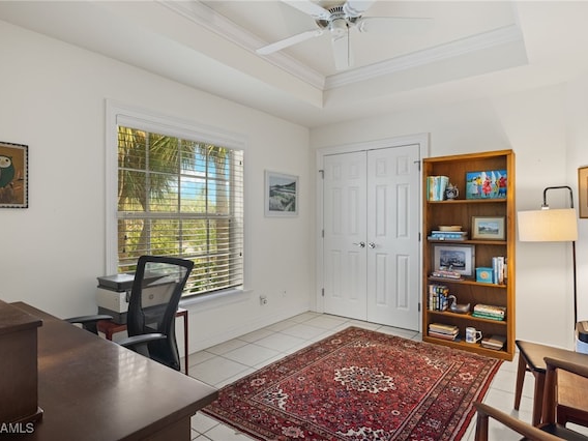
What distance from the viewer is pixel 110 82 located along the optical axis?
2814 millimetres

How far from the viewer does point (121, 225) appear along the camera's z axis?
293 cm

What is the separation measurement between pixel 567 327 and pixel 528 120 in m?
1.95

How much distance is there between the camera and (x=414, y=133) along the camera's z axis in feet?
13.5

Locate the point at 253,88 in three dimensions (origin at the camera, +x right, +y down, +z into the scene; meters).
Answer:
(-0.39, -1.25, 3.42)

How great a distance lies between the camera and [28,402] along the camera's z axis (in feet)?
2.66

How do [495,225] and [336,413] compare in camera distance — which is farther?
[495,225]

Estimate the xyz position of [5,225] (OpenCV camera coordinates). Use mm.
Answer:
(-1808, 29, 2261)

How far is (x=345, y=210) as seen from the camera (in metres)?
4.67

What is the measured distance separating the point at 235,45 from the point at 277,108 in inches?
45.2

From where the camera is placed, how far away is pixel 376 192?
4.40 m

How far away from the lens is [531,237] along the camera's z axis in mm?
2917

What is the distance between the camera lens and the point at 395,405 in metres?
2.45

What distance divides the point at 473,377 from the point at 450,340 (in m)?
0.76

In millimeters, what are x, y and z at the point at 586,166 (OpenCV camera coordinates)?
(2440, -454, 3013)

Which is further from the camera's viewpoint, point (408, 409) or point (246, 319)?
point (246, 319)

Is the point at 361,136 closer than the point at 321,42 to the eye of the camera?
No

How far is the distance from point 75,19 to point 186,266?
169 cm

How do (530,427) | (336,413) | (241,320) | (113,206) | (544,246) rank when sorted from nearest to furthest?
1. (530,427)
2. (336,413)
3. (113,206)
4. (544,246)
5. (241,320)

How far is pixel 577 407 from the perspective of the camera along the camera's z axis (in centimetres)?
163

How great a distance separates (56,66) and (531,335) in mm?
4578

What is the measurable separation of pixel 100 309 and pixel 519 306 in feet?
12.1

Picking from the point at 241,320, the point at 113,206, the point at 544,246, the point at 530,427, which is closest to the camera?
the point at 530,427
